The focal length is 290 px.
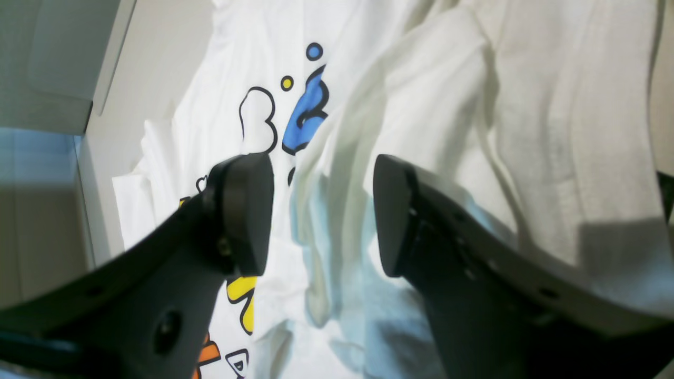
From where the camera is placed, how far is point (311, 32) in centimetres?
19.7

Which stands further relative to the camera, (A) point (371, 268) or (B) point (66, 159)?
(B) point (66, 159)

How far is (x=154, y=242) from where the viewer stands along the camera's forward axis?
0.070m

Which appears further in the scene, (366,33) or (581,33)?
(366,33)

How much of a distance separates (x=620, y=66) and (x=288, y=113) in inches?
6.95

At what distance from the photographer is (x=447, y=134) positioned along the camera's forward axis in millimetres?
129

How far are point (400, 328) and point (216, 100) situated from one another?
0.258 meters

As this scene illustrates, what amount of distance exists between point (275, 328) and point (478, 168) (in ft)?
0.583

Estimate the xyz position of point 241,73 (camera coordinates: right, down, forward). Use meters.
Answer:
(-0.085, -0.103, 0.255)

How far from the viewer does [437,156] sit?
0.130 meters

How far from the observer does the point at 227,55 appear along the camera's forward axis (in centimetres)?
27.0

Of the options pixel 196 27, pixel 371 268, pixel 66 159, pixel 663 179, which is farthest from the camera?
pixel 66 159

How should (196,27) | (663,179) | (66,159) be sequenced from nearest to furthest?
(663,179)
(196,27)
(66,159)

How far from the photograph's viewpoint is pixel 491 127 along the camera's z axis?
12.4 centimetres

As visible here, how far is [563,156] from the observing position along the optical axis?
0.109 metres

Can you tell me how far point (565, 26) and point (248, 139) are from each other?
0.696ft

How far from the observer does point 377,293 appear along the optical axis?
0.509 ft

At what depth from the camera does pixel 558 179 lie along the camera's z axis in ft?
0.360

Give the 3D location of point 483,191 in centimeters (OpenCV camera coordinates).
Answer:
(6.2, 0.1, 12.3)

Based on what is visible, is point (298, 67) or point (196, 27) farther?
point (196, 27)

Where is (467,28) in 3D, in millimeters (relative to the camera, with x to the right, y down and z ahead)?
(58, -72, 129)

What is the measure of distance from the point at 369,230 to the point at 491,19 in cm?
11.5
